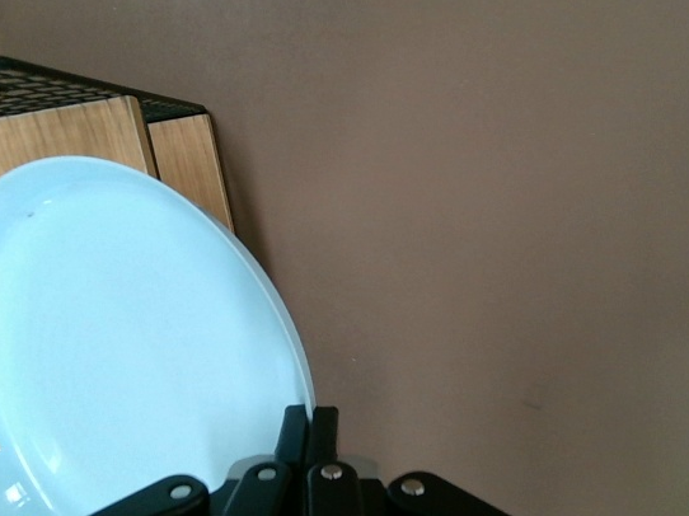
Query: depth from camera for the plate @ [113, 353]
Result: 7.5 inches
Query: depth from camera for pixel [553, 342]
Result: 17.5 inches
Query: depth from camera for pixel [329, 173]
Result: 16.0 inches
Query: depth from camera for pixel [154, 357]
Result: 7.2 inches
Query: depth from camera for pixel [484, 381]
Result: 17.8 inches
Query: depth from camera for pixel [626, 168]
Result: 16.1 inches
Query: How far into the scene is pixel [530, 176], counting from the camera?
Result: 16.1 inches
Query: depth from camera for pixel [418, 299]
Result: 17.1 inches
